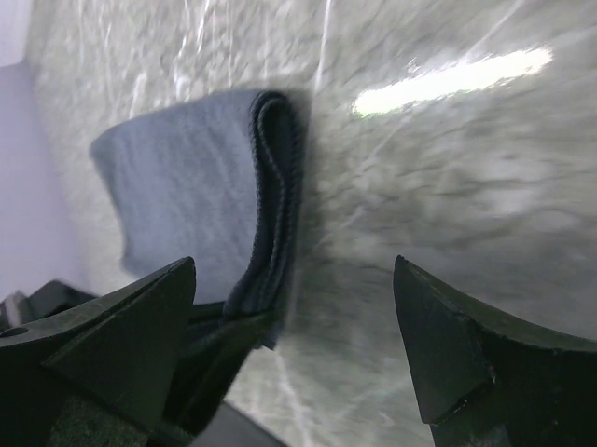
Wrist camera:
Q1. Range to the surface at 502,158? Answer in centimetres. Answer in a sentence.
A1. The z-distance from the camera to the surface at 502,158 is 12.6cm.

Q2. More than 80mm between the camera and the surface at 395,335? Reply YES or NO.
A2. YES

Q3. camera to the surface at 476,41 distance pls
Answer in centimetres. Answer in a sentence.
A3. The depth of the surface at 476,41 is 12.3cm.

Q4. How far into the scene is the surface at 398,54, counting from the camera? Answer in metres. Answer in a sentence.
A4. The surface at 398,54 appears at a camera distance of 0.144m.

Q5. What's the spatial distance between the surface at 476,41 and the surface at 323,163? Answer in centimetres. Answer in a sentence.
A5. Going straight from the surface at 476,41 to the surface at 323,163 covers 8.7cm.

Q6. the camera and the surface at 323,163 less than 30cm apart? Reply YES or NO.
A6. YES

